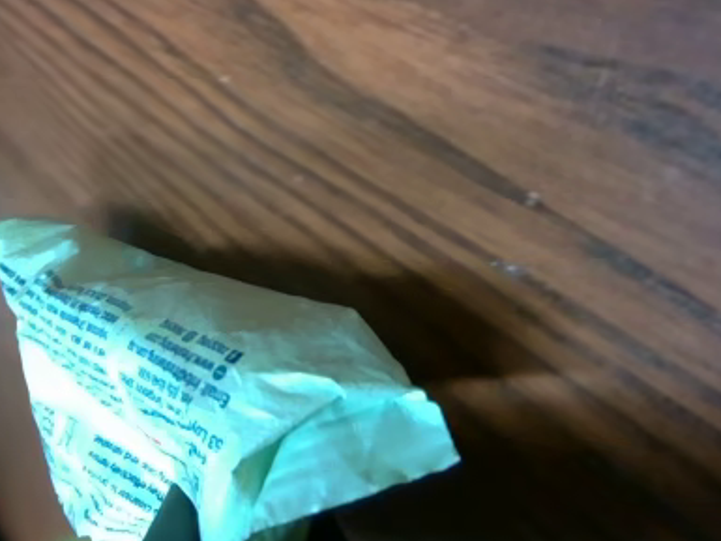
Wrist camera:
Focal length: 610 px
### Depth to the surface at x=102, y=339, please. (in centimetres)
The surface at x=102, y=339 sits about 9.2 centimetres away.

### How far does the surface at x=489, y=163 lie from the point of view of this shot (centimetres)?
Roughly 7.6 centimetres.

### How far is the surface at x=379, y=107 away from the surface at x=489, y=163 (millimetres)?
Around 18 millimetres.

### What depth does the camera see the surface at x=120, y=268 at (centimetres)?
It's roughly 11.1 centimetres from the lens.

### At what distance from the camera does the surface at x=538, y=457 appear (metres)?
The depth is 0.081 metres.

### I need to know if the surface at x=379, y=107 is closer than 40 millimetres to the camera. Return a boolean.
false

